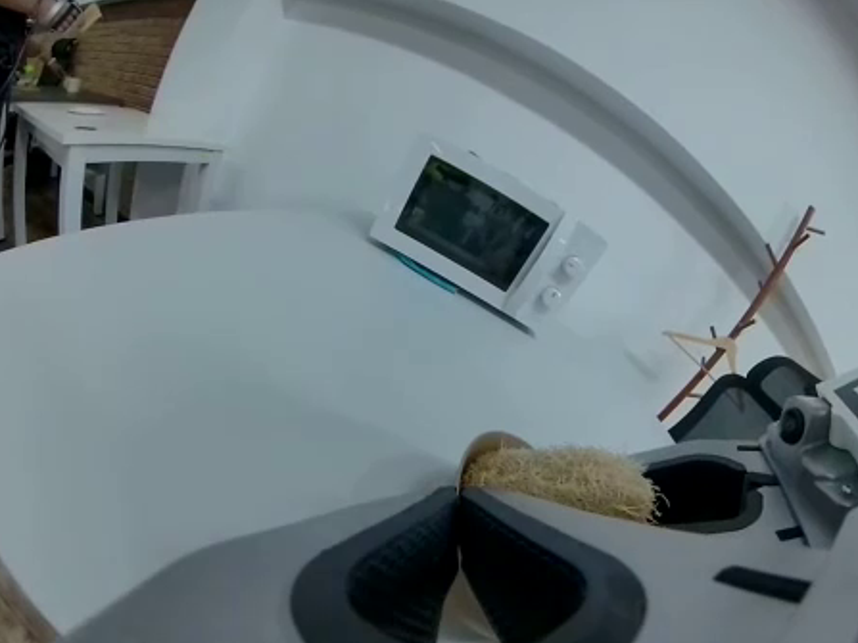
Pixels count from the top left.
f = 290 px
Query: Judging by the image, how wide do you think the microwave is?
Result: 236 millimetres
Query: the depth at the microwave?
Result: 533 millimetres
